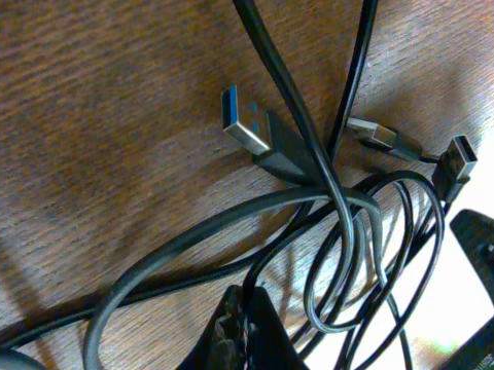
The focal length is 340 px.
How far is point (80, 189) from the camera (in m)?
0.072
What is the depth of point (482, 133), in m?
0.160
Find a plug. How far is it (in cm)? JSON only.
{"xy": [254, 126], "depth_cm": 7.6}
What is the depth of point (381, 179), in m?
0.123
